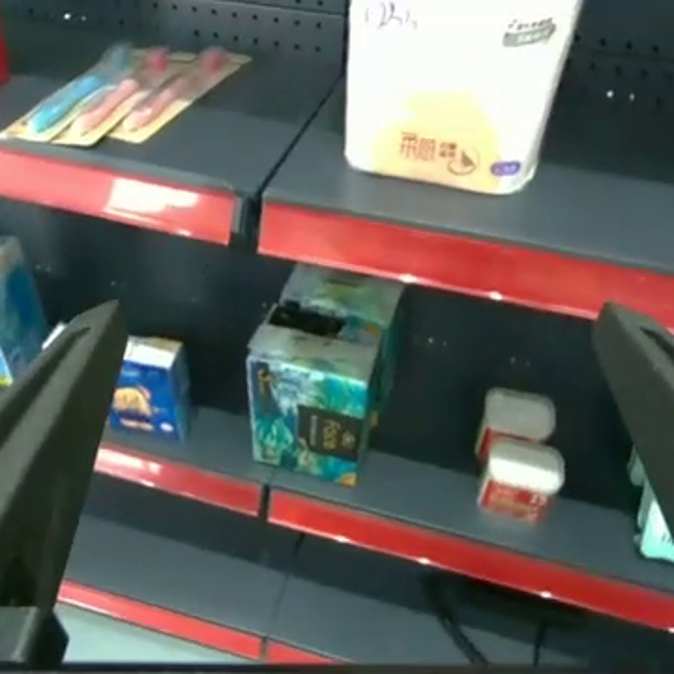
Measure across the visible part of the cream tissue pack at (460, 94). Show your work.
Actual size ≈ 15.4 cm
Edges: (346, 92), (552, 97)
Size in pixels = √((552 − 346)² + (97 − 92)²) = 206 px
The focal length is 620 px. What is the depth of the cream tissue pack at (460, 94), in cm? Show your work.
Depth = focal length × actual size / size in pixels = 620 × 15.4 / 206 = 46.3 cm
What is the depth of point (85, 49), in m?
0.669
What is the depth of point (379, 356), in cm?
67.3
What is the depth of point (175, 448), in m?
0.757
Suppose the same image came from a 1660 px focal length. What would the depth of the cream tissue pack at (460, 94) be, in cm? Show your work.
Depth = focal length × actual size / size in pixels = 1660 × 15.4 / 206 = 124.1 cm
